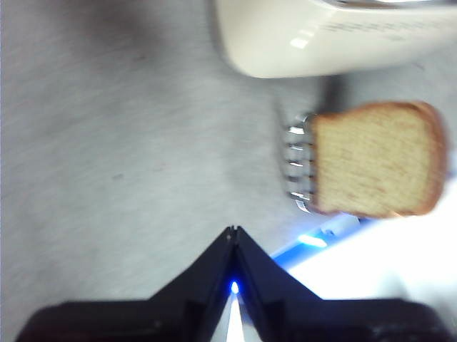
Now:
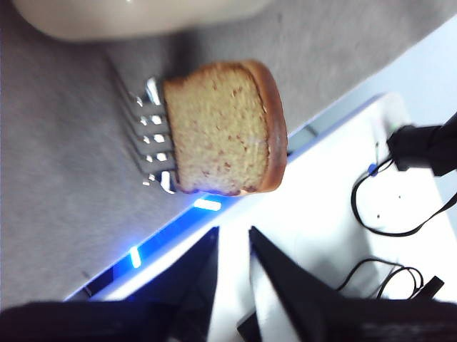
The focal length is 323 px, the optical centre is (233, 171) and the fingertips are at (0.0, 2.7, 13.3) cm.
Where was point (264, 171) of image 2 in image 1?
[430, 199]
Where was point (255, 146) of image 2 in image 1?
[421, 176]
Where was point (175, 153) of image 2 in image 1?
[315, 177]
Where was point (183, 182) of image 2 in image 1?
[320, 203]
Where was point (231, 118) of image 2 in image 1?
[395, 150]
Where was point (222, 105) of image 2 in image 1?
[386, 139]
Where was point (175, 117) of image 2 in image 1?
[325, 146]
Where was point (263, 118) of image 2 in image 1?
[436, 152]
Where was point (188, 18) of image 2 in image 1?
[346, 64]
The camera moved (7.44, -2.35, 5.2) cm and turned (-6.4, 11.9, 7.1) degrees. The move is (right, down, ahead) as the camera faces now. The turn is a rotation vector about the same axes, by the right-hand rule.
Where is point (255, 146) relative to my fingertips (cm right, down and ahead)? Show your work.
Same point in image 1: (421, 176)
Lens distortion: small
With the camera's turn undone = (421, 176) rotated by (6.4, -11.9, -7.1) degrees = (338, 123)
Shift in x = 338 − 255 = 83 px
Pixels from centre = 338 − 233 = 105 px
Depth = (focal length × move right − pixels from centre × move ahead) ÷ shift = (323 × 7.44 − 105 × 5.2) ÷ 83 = (2403.12 − 546) ÷ 83 = 1857.12 ÷ 83 = 22.4 cm
Right of the camera = (x − centre x) × depth ÷ focal length = (255 − 233) × 22.4 ÷ 323 = 1.5 cm
Down from the camera = (y − centre y) × depth ÷ focal length = (146 − 171) × 22.4 ÷ 323 = -1.7 cm
Offset = (right, down, depth) − fingertips = (1.5, -1.7, 22.4) − (0.0, 2.7, 13.3) = (1.5, -4.4, 9.1) cm
If I closed now, would that point be between the fingertips? no
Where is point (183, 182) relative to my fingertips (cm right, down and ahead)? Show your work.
Same point in image 1: (320, 203)
Lens distortion: small
With the camera's turn undone = (320, 203) rotated by (6.4, -11.9, -7.1) degrees = (252, 160)
Shift in x = 252 − 183 = 69 px
Pixels from centre = 252 − 233 = 19 px
Depth = (focal length × move right − pixels from centre × move ahead) ÷ shift = (323 × 7.44 − 19 × 5.2) ÷ 69 = (2403.12 − 98.8) ÷ 69 = 2304.32 ÷ 69 = 33.4 cm
Right of the camera = (x − centre x) × depth ÷ focal length = (183 − 233) × 33.4 ÷ 323 = -5.2 cm
Down from the camera = (y − centre y) × depth ÷ focal length = (182 − 171) × 33.4 ÷ 323 = 1.1 cm
Offset = (right, down, depth) − fingertips = (-5.2, 1.1, 33.4) − (0.0, 2.7, 13.3) = (-5.2, -1.6, 20.1) cm
If I closed now, would that point be between the fingertips? no
